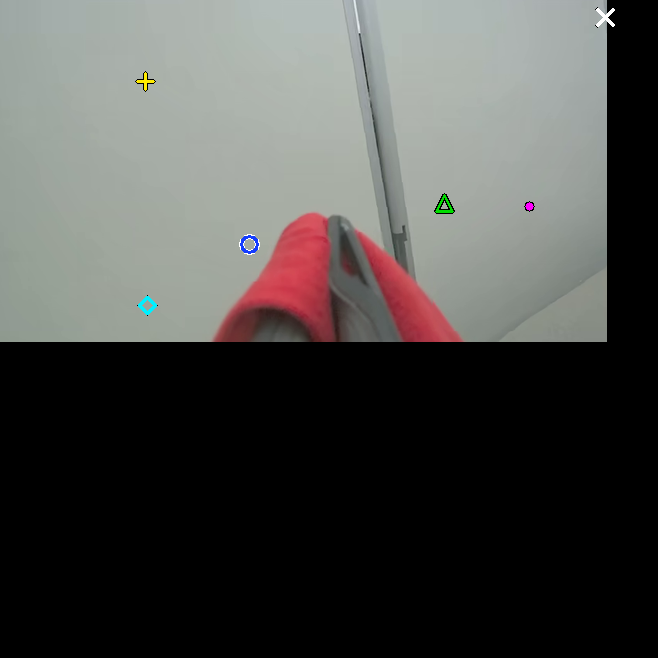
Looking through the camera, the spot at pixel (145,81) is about 563 mm away.
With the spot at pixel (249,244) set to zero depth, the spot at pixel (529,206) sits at 377 mm.
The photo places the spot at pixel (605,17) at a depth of 1225 mm.
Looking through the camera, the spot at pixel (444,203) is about 841 mm away.
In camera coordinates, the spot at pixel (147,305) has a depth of 546 mm.
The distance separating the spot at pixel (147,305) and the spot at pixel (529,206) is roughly 975 mm.
